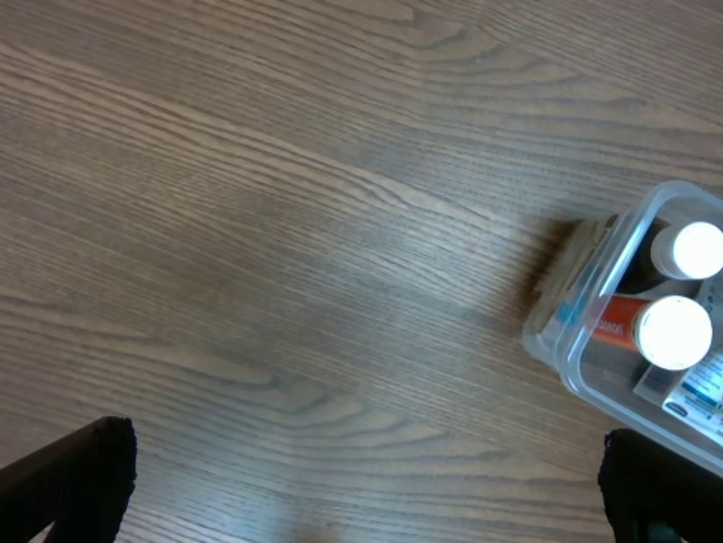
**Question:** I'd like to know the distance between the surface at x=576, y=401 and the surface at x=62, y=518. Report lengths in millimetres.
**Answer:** 360

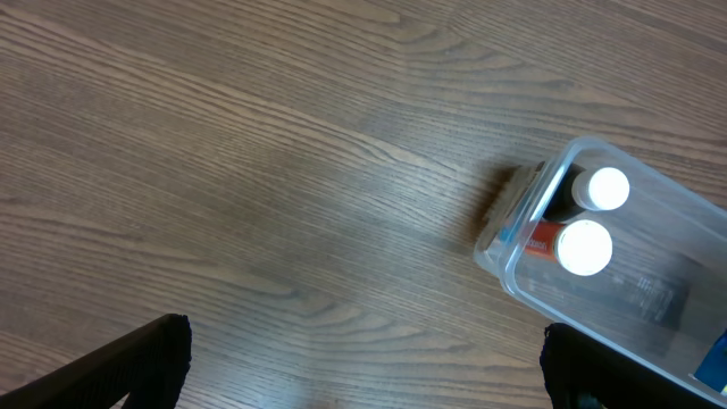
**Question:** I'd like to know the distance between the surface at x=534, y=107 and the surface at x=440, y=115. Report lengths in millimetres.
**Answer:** 96

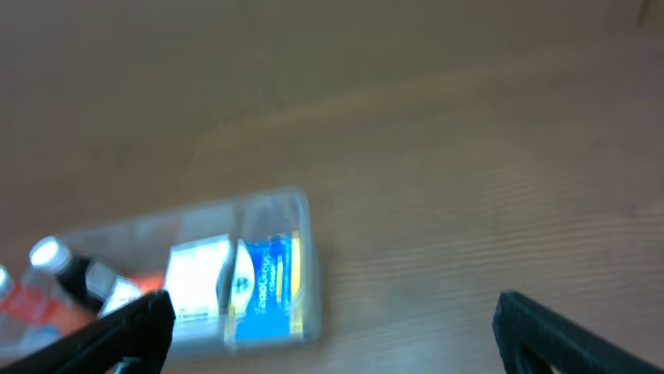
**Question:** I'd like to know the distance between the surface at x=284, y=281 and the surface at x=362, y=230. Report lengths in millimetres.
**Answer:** 120

